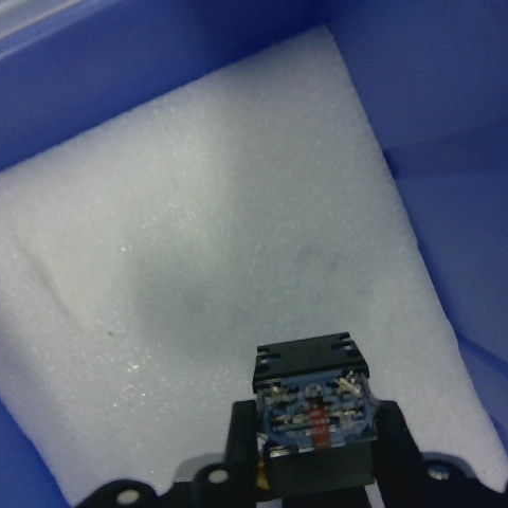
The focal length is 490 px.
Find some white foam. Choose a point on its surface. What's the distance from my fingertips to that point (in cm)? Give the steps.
Where the fingertips would meet: at (312, 431), depth ≈ 16.0 cm
White foam: at (115, 274), depth ≈ 18.5 cm
Ahead = object depth - fingertip depth = 18.5 - 16.0 = 2.5 cm
Right of the fingertips ≈ -7.2 cm
Down from the fingertips ≈ -5.0 cm
Straight-line distance = sqrt(ahead^2 + right^2 + down^2) = sqrt(2.5^2 + (-7.2)^2 + (-5.0)^2) = 9.1 cm
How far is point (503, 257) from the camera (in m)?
0.139
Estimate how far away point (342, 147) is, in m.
0.189
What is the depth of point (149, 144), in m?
0.182
